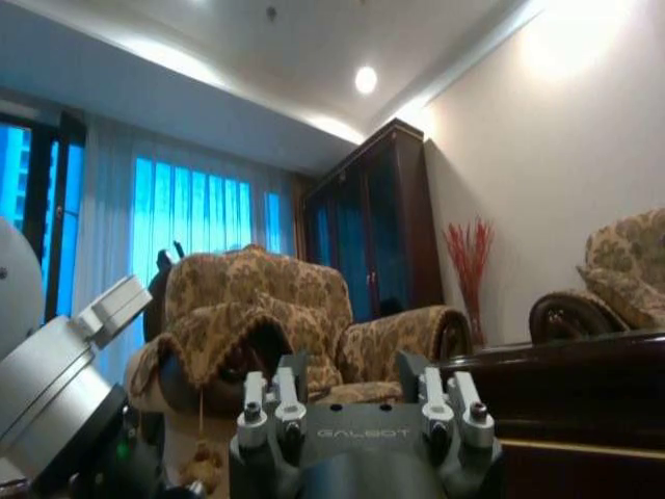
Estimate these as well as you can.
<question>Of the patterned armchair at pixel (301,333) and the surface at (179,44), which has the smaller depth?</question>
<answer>Pretty sure it's the patterned armchair at pixel (301,333).</answer>
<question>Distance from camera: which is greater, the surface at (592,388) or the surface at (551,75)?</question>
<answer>The surface at (551,75), it's more distant.</answer>
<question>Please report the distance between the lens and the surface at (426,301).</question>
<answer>2.81m, roughly.</answer>
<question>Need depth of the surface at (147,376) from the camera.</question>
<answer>1.01m from the camera.</answer>
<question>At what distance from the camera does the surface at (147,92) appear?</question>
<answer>Estimated at 2.78m.</answer>
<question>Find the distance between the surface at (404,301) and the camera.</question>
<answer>Depth: 2.80m.</answer>
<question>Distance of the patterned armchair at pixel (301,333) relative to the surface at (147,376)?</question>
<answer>Around 0.66m.</answer>
